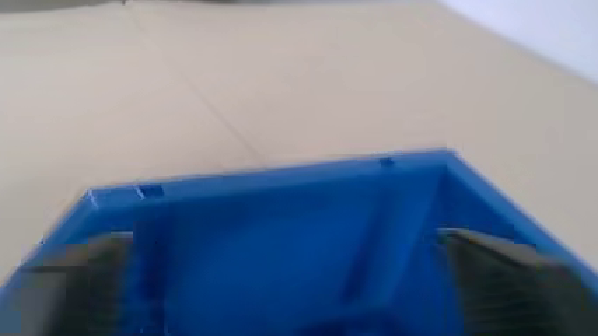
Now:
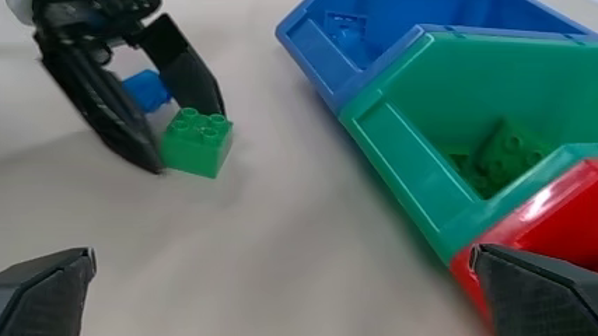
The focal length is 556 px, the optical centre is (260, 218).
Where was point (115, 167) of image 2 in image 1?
out of view
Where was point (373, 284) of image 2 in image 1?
out of view
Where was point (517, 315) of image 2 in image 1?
on the gripper
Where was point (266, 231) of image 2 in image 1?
out of view
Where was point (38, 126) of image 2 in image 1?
out of view
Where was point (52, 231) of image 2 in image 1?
out of view
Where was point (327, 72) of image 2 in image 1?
out of view
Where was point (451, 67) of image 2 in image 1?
out of view
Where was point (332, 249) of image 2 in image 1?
out of view
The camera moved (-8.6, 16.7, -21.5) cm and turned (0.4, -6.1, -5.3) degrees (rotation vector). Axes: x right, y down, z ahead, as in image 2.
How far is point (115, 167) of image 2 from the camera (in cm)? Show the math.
Match in image 1: out of view, so can't triangulate
Depth by eye: about 28.3 cm
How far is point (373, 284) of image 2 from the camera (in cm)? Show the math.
Match in image 1: out of view, so can't triangulate
Depth by eye: about 24.6 cm
